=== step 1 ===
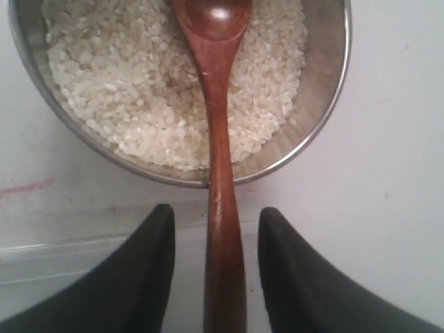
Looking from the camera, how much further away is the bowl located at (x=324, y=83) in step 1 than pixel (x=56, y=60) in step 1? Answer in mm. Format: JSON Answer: {"value_mm": 36}
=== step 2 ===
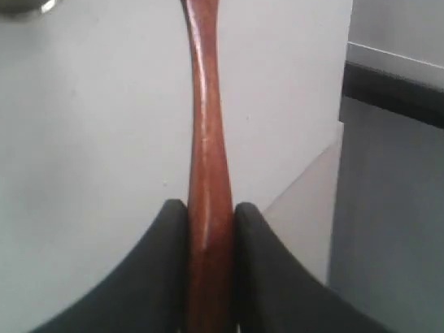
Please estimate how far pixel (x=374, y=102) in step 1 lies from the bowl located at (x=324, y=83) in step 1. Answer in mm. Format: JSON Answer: {"value_mm": 115}
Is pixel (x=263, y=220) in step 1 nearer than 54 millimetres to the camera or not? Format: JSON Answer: {"value": false}
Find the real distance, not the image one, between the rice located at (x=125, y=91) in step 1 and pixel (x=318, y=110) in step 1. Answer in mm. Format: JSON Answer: {"value_mm": 87}
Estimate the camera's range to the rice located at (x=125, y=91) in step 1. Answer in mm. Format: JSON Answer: {"value_mm": 142}
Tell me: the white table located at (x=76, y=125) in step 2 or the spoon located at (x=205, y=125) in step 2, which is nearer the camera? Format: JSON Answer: {"value": "spoon"}
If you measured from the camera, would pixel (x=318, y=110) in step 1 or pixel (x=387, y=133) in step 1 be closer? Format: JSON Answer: {"value": "pixel (x=318, y=110) in step 1"}
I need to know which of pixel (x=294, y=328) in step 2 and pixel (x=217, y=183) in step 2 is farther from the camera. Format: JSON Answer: {"value": "pixel (x=217, y=183) in step 2"}
